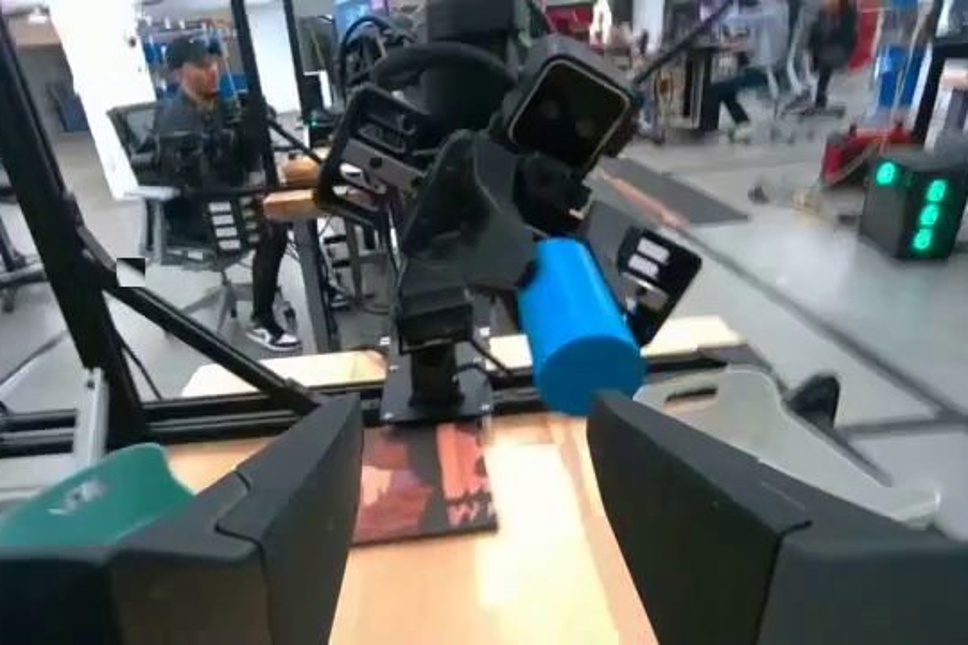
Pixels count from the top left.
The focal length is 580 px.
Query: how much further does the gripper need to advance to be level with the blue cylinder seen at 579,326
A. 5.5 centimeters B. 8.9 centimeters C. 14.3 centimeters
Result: A
